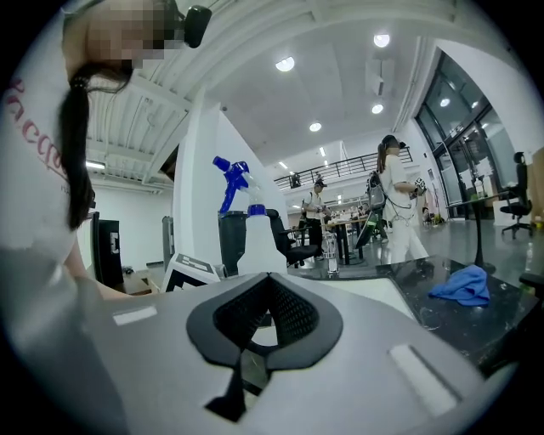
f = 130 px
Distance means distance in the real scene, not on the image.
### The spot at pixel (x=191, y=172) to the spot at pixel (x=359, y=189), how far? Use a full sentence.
The actual distance between the spot at pixel (x=191, y=172) and the spot at pixel (x=359, y=189) is close to 599.9 cm.

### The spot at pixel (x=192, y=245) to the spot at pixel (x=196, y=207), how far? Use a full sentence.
The actual distance between the spot at pixel (x=192, y=245) and the spot at pixel (x=196, y=207) is close to 26.7 cm.

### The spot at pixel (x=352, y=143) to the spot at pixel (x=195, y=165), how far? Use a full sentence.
The actual distance between the spot at pixel (x=352, y=143) and the spot at pixel (x=195, y=165) is close to 692.1 cm.

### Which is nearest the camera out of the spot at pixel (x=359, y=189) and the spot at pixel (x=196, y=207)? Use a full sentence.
Looking at the spot at pixel (x=359, y=189) and the spot at pixel (x=196, y=207), the camera sits closer to the spot at pixel (x=196, y=207).

